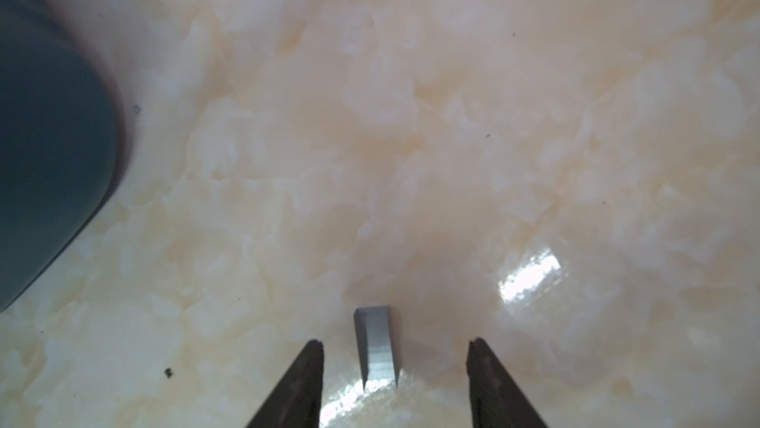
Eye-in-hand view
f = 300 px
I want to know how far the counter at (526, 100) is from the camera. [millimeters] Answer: Somewhere near 106 mm.
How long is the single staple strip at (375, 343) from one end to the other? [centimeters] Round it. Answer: It's about 3 cm long.
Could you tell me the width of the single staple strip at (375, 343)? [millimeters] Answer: About 14 mm, judging by the image.
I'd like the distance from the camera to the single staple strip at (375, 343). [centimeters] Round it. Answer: I'd estimate 11 cm.
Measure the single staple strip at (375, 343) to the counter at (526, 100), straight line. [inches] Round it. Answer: It's about 4 in.
